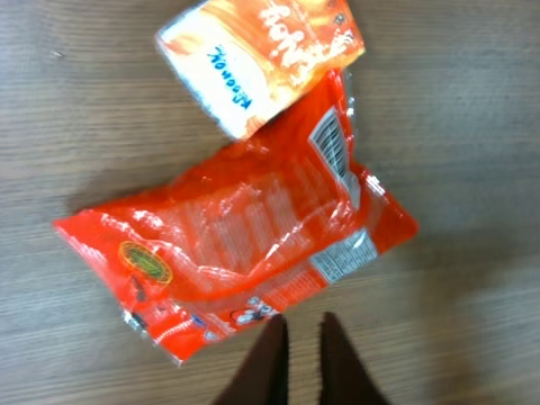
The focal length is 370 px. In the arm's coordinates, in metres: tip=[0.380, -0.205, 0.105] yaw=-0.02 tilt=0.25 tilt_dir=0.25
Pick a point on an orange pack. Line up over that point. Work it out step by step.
Orange pack: at (216, 248)
Where the gripper would land: (263, 216)
Gap right in the picture ≈ -0.023 m
Gap up in the picture ≈ -0.015 m
Picture right, in the arm's axes = (cos(yaw), sin(yaw)) = (cos(-0.02), sin(-0.02)) = (1.000, -0.020)
Picture up, in the arm's axes = (-sin(yaw), cos(yaw)) = (0.020, 1.000)
Move = gap right × picture right + gap up × picture up = -0.023 × (1.000, -0.020) + (-0.015) × (0.020, 1.000) = (-0.023, -0.015) m
New position = tip + move = (0.380, -0.205) + (-0.023, -0.015) = (0.357, -0.220) m
Distance to move = √((-0.023)² + (-0.015)²) = 0.027 m
Lined up to begin with (within 0.02 m)? 0.027 ≥ 0.02, so no
